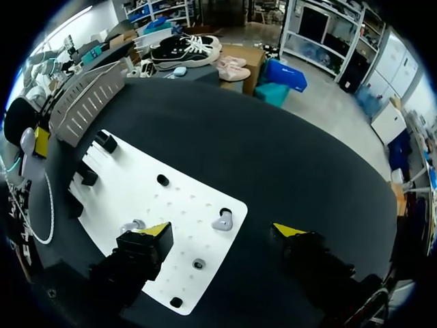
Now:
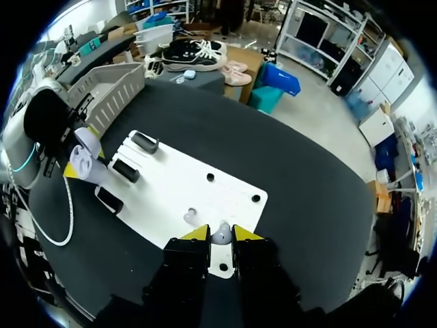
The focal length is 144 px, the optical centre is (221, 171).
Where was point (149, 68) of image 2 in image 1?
[143, 70]
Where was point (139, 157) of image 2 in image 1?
[102, 157]
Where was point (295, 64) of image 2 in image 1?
[301, 62]
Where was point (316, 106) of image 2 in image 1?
[325, 103]
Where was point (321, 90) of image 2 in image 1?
[329, 87]
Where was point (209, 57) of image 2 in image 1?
[199, 51]
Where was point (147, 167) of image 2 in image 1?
[107, 168]
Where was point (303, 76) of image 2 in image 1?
[310, 73]
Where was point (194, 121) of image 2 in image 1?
[162, 113]
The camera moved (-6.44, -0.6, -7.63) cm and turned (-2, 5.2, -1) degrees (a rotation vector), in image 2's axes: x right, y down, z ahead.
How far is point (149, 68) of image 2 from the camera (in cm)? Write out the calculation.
Same point in image 1: (143, 70)
Lens distortion: too large to triangulate
Depth: about 56.8 cm
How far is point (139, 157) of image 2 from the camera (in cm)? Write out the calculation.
Same point in image 1: (102, 157)
Lens distortion: too large to triangulate
Depth: about 23.7 cm
